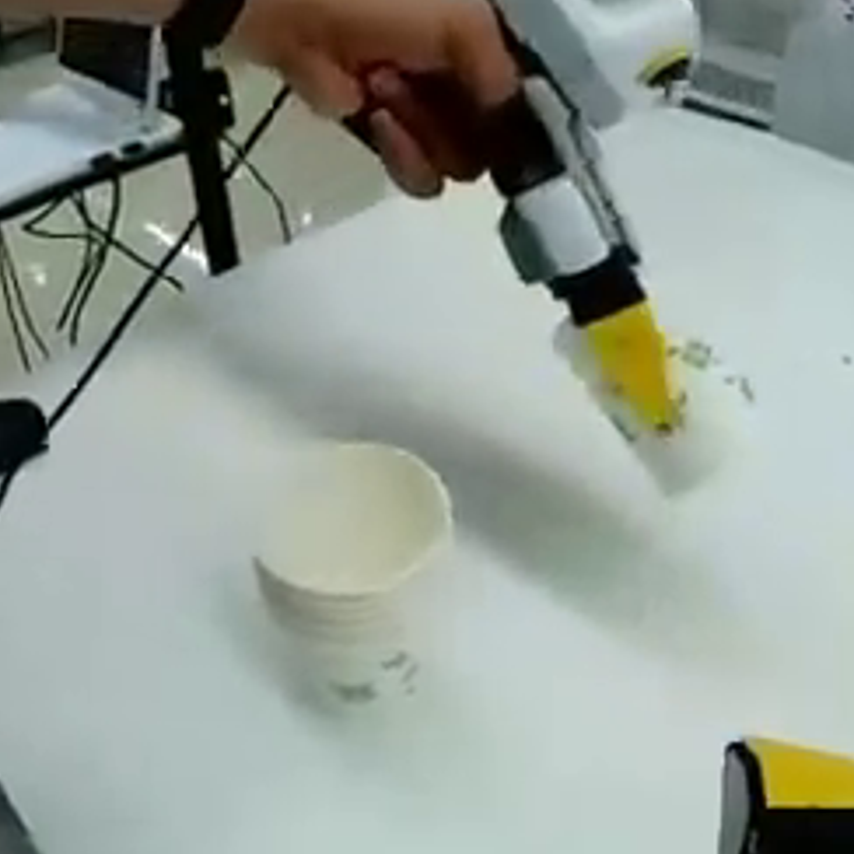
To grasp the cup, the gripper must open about six centimetres.
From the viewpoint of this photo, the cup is twenty-seven centimetres away.
